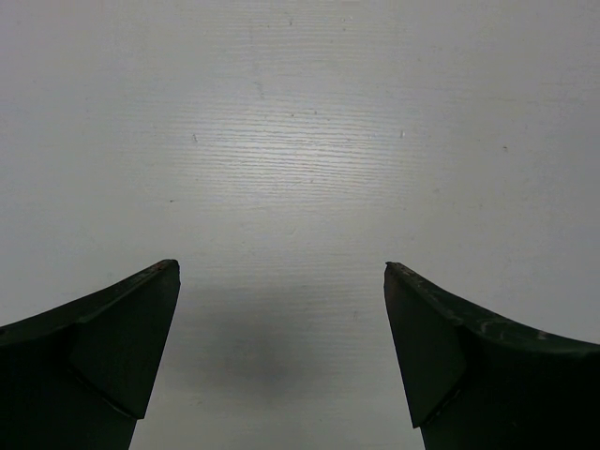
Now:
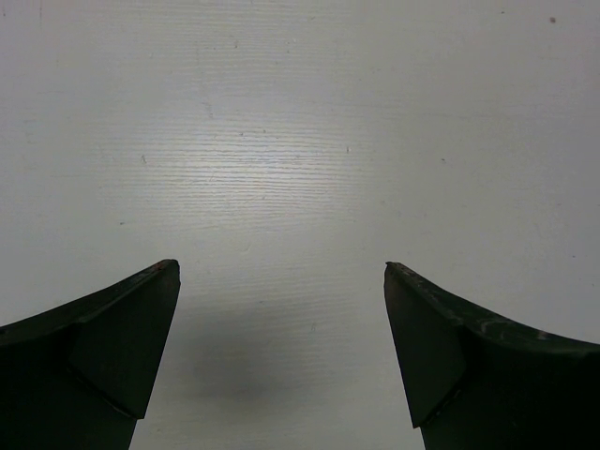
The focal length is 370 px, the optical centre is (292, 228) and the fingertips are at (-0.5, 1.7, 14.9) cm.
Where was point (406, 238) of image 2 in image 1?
[458, 230]
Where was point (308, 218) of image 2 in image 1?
[356, 204]
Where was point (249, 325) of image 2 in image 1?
[291, 309]
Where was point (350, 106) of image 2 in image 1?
[406, 88]
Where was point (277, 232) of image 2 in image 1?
[323, 217]
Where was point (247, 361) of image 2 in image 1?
[288, 344]
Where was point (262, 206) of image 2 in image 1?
[310, 190]
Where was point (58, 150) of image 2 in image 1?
[114, 127]
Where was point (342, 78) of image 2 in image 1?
[400, 58]
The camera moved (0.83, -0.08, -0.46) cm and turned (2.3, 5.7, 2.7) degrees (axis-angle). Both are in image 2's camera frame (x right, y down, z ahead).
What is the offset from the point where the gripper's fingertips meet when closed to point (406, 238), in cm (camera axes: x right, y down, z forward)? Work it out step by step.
In image 1: (458, 230)
Lens distortion: small, but the point shifts too little to triangulate reliably
Depth by eye: about 32.0 cm
Right of the camera = (x - centre x) * depth / focal length = (406 - 292) * 32.0 / 370 = 9.9 cm
Down from the camera = (y - centre y) * depth / focal length = (238 - 228) * 32.0 / 370 = 0.9 cm
Offset = (right, down, depth) - fingertips = (9.9, 0.9, 32.0) - (-0.5, 1.7, 14.9) = (10.4, -0.8, 17.1) cm
Between the fingers? no
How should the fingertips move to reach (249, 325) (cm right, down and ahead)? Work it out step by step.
In image 1: (291, 309)
Lens distortion: small
Corrected for the turn = (291, 309) rotated by (-2.3, -5.7, -2.7) degrees = (258, 326)
Disparity in x = 258 - 249 = 9 px, too small to triangulate
Depth by eye: about 29.5 cm
Right of the camera = (x - centre x) * depth / focal length = (249 - 292) * 29.5 / 370 = -3.4 cm
Down from the camera = (y - centre y) * depth / focal length = (325 - 228) * 29.5 / 370 = 7.7 cm
Offset = (right, down, depth) - fingertips = (-3.4, 7.7, 29.5) - (-0.5, 1.7, 14.9) = (-2.9, 6.0, 14.6) cm
Between the fingers? no
